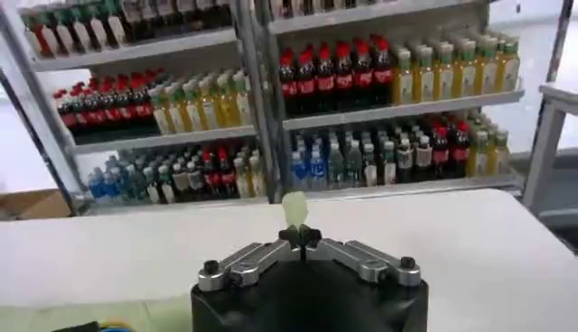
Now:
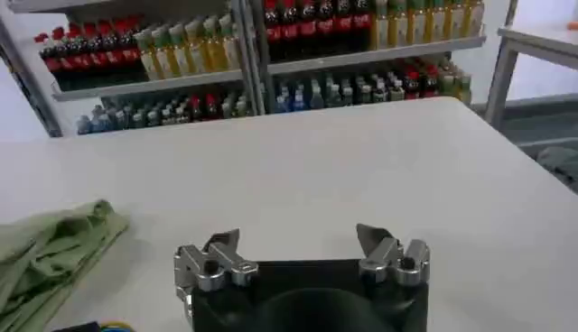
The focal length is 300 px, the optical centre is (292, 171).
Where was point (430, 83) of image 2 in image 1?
[461, 140]
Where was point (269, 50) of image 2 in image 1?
[285, 106]
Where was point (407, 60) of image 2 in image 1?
[434, 114]
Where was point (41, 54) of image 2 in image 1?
[59, 110]
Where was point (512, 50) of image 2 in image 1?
[558, 109]
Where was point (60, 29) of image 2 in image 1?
[80, 85]
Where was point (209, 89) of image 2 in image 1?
[223, 141]
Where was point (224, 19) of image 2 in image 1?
[238, 75]
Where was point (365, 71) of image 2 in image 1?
[388, 126]
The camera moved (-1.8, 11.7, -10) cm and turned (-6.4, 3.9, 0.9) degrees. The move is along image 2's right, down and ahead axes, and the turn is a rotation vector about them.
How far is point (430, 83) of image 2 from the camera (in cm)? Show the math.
Match in image 1: (461, 140)
Lens distortion: small
With the camera's turn undone = (461, 140) rotated by (6.4, -3.9, -0.9) degrees = (437, 105)
Shift in y = 105 - 83 = 22 px
Pixels from centre = 105 - 171 = -66 px
Depth = (focal length * move down - pixels from centre * move ahead) / shift = (300 * 11.7 - (-66) * (-10)) / 22 = (3510 - 660) / 22 = 2850 / 22 = 129.5 cm
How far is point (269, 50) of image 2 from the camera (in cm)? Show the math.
Match in image 1: (285, 106)
Lens distortion: small
With the camera's turn undone = (285, 106) rotated by (6.4, -3.9, -0.9) degrees = (263, 70)
Shift in y = 70 - 50 = 20 px
Pixels from centre = 70 - 171 = -101 px
Depth = (focal length * move down - pixels from centre * move ahead) / shift = (300 * 11.7 - (-101) * (-10)) / 20 = (3510 - 1010) / 20 = 2500 / 20 = 125.0 cm
